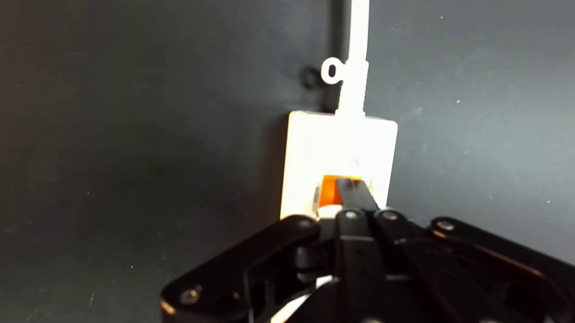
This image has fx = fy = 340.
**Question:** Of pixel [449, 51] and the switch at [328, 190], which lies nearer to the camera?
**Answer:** switch at [328, 190]

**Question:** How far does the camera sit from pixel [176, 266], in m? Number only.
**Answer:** 0.207

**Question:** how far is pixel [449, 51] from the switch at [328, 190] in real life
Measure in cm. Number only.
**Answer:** 12.2

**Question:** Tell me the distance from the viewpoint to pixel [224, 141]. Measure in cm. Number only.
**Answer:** 19.6

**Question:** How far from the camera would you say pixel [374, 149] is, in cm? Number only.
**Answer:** 18.8

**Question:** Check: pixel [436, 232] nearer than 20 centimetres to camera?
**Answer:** yes

